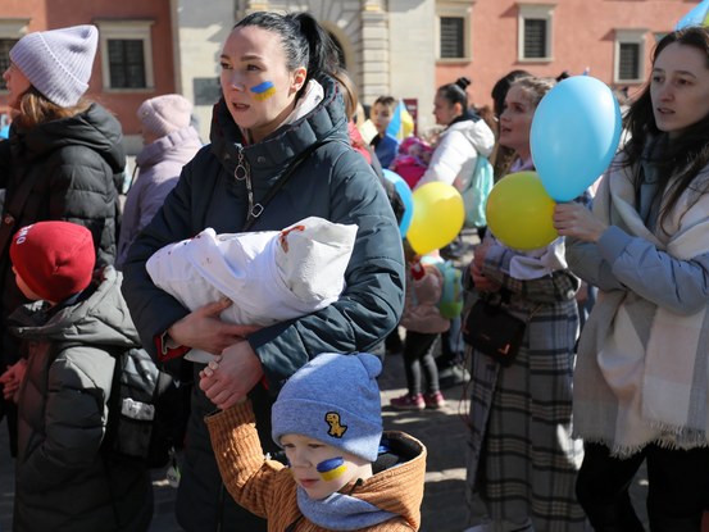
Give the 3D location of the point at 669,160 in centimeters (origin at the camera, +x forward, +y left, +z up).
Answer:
(242, -104, 35)

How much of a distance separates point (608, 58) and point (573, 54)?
61.1 inches

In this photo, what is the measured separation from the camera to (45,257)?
8.79ft

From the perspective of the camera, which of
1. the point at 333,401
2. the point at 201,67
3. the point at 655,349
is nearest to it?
the point at 333,401

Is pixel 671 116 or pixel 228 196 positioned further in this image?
pixel 671 116

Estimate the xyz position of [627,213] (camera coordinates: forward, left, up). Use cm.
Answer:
(244, -91, 18)

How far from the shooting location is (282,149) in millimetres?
1899

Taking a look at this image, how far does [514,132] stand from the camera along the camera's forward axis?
3.23 metres

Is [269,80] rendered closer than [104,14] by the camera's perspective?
Yes

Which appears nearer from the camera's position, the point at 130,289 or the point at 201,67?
the point at 130,289

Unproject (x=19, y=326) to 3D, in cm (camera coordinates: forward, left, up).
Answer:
(292, 131, -24)

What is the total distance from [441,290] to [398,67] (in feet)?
70.3

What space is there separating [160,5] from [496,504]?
25.4 meters

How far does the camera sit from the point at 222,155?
2029 millimetres

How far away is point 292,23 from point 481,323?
1594 mm

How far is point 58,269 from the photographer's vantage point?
270 centimetres

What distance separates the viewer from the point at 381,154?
7.12 meters

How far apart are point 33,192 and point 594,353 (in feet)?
8.09

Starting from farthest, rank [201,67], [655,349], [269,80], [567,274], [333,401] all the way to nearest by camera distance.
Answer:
[201,67], [567,274], [655,349], [269,80], [333,401]

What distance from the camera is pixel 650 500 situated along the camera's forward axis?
2563mm

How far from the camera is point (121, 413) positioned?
8.66 ft

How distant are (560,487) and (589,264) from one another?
1.07 metres

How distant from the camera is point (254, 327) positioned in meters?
1.76
